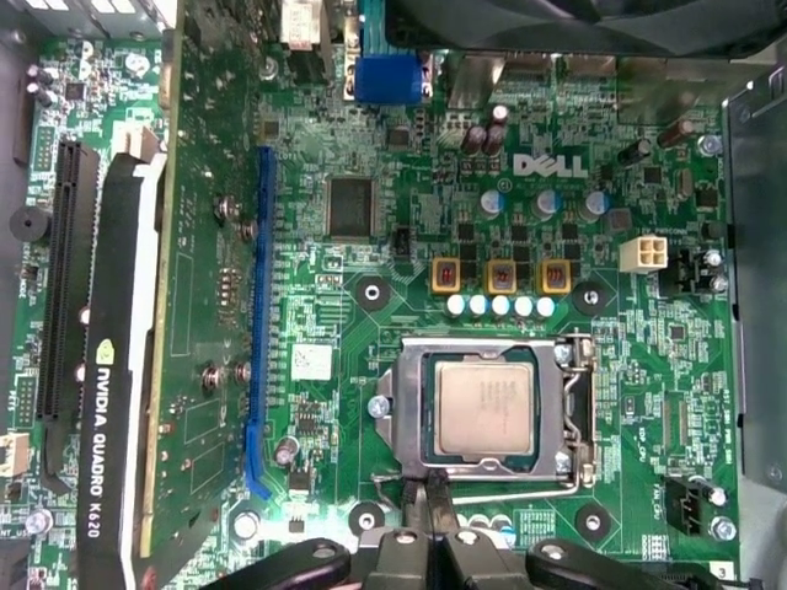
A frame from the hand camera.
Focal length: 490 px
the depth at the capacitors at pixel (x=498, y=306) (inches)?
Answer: 6.3 inches
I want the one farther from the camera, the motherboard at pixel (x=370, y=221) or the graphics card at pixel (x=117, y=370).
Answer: The motherboard
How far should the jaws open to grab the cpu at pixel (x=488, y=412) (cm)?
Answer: 3.2 centimetres
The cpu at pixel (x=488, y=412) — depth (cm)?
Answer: 15.9 centimetres
